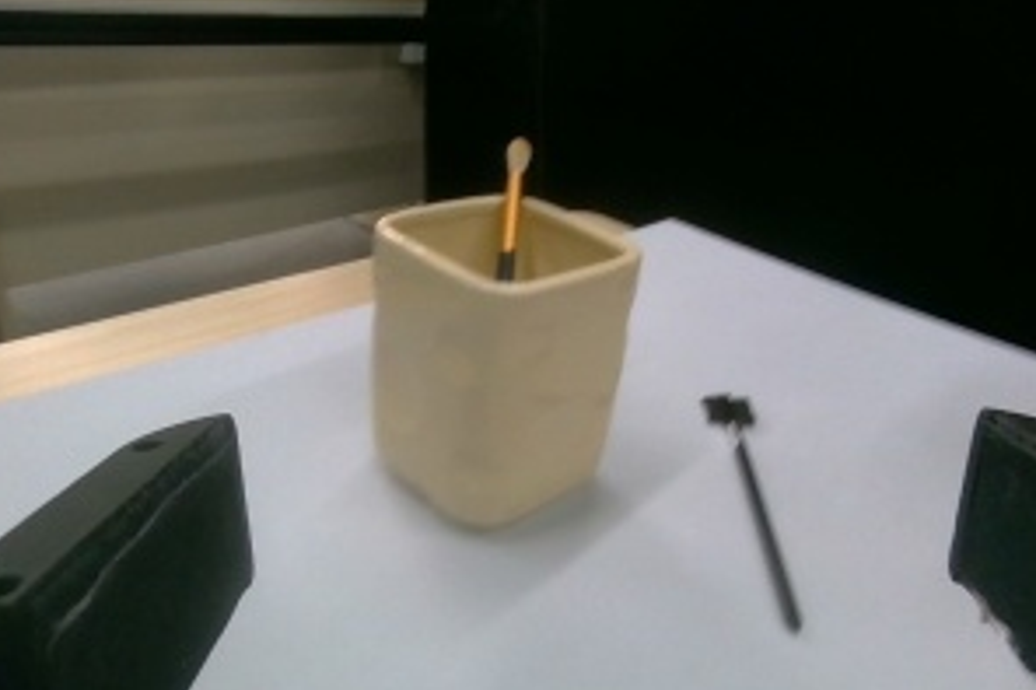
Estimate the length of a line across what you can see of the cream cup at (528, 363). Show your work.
Physical size: about 9.6 cm
Edges: (374, 357), (619, 368)
Size in pixels = sqrt((619 - 374)^2 + (368 - 357)^2) = 245 px
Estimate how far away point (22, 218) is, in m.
1.276
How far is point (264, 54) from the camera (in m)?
1.478
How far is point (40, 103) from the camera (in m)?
1.226
